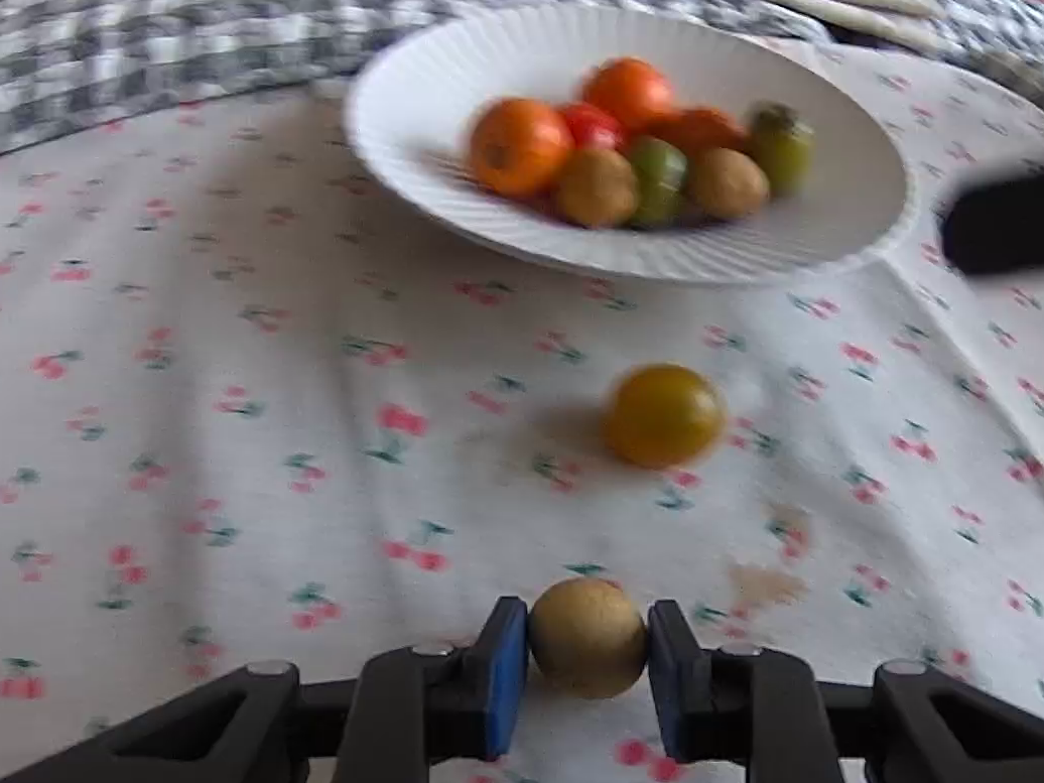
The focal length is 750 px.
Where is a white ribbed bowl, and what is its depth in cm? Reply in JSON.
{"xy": [416, 101], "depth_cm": 26.8}
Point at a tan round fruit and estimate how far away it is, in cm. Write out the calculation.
Position in the image: (590, 642)
Endpoints: (588, 577), (588, 697)
Size in the image = 697 - 577 = 120 px
Physical size ≈ 2.3 cm
Depth = focal length * physical size / size in the image = 750 * 2.3 / 120 = 14.4 cm
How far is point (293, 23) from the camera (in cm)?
30.8
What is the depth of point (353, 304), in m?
0.232
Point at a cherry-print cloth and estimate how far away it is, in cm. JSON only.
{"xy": [147, 405], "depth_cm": 20.0}
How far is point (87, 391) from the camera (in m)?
0.201
